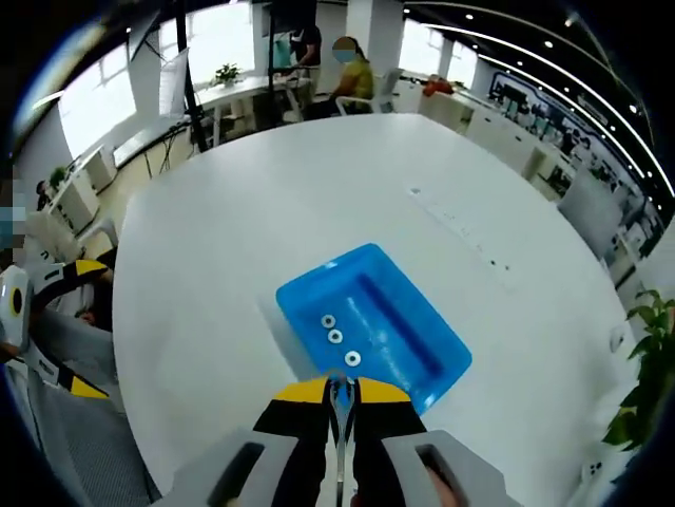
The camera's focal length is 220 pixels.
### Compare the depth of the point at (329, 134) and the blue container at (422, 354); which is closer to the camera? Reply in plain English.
It's the blue container at (422, 354).

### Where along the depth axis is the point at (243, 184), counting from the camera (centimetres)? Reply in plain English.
Depth: 39.2 cm.

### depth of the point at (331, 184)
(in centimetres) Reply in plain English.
Its depth is about 39.8 cm.

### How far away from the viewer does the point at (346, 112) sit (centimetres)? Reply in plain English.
It's about 150.9 cm away.

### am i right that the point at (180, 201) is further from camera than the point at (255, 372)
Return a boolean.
true

